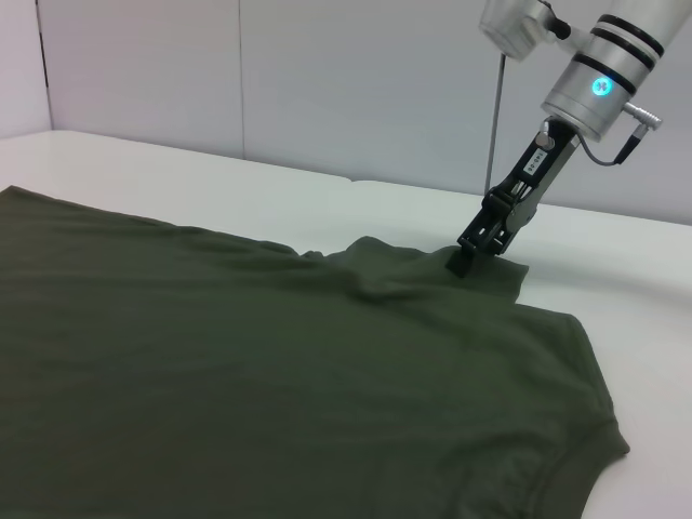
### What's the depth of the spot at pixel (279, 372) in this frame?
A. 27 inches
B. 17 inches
B. 17 inches

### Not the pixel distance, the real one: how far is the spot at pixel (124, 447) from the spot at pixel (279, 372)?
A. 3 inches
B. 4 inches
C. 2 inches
B. 4 inches

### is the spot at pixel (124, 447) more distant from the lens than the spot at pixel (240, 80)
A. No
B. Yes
A. No

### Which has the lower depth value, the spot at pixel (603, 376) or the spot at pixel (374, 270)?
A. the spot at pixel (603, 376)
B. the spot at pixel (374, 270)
A. the spot at pixel (603, 376)

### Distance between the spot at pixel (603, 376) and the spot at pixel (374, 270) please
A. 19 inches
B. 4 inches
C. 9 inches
C. 9 inches

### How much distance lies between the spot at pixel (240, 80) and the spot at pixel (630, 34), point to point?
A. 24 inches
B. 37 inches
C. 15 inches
A. 24 inches

